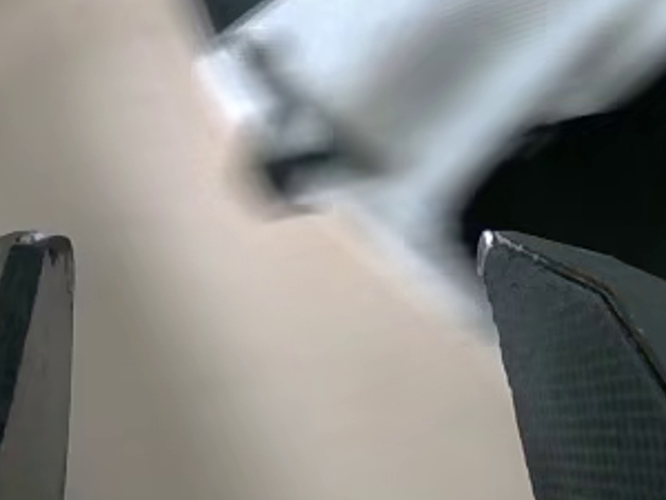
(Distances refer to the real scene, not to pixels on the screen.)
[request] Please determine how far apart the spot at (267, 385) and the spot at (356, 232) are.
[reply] The distance is about 4.5 centimeters.
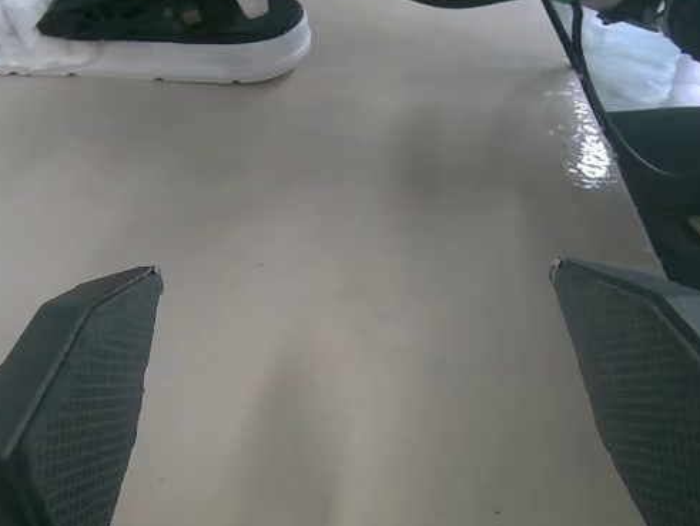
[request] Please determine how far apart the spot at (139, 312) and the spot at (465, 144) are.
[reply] The distance is about 22.4 centimeters.
